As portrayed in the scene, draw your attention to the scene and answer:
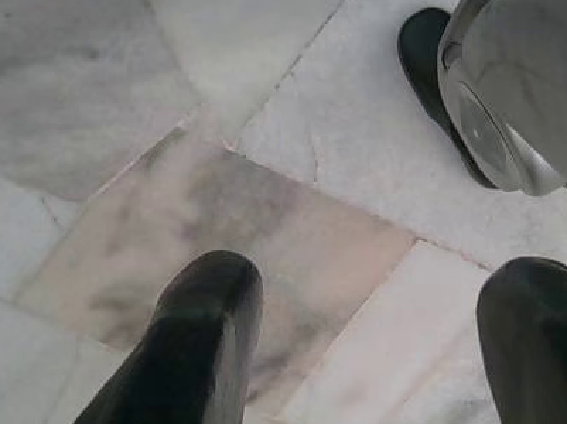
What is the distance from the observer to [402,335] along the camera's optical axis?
0.638 m

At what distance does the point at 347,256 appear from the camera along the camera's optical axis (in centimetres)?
62.2

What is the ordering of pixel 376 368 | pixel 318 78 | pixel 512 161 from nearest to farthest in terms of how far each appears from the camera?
1. pixel 512 161
2. pixel 318 78
3. pixel 376 368

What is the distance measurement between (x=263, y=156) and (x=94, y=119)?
0.180 meters

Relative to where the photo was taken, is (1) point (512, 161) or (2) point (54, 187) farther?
(2) point (54, 187)

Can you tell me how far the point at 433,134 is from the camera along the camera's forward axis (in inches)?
22.73

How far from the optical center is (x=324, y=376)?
0.667 metres

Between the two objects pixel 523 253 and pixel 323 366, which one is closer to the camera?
pixel 523 253

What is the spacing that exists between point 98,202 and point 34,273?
0.123 meters

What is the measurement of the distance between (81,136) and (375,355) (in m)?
0.403

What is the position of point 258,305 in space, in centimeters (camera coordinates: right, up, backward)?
(-0.4, -1.7, -10.1)

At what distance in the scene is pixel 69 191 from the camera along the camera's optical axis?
25.23 inches

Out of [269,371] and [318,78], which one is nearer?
[318,78]

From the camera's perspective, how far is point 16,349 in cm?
71.4

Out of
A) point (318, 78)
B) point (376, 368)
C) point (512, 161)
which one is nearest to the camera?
point (512, 161)

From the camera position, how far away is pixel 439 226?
1.965 feet

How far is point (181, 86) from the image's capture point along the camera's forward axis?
0.596 m

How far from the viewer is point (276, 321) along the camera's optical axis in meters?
0.654

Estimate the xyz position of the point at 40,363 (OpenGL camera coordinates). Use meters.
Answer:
(-0.302, -0.190, -0.717)

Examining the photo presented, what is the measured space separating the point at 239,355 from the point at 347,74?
52.1cm

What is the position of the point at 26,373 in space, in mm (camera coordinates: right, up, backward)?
(-324, -205, -726)

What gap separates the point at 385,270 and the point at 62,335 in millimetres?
395

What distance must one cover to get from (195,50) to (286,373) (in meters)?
0.374
